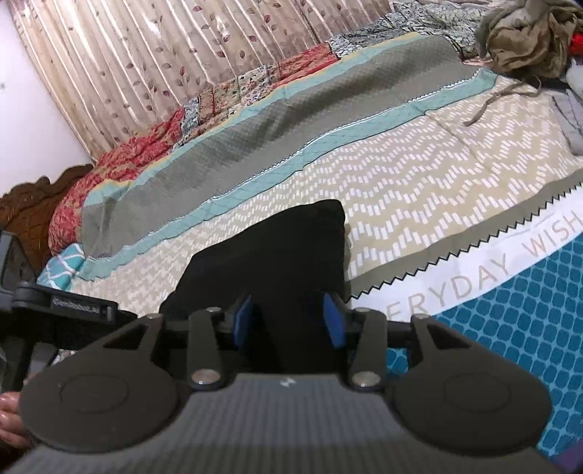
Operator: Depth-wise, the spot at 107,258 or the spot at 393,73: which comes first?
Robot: spot at 393,73
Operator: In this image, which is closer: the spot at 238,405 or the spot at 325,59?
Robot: spot at 238,405
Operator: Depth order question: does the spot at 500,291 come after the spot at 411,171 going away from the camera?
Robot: No.
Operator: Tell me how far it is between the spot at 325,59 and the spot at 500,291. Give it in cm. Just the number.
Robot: 81.5
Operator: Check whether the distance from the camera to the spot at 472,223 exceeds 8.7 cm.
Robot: Yes.
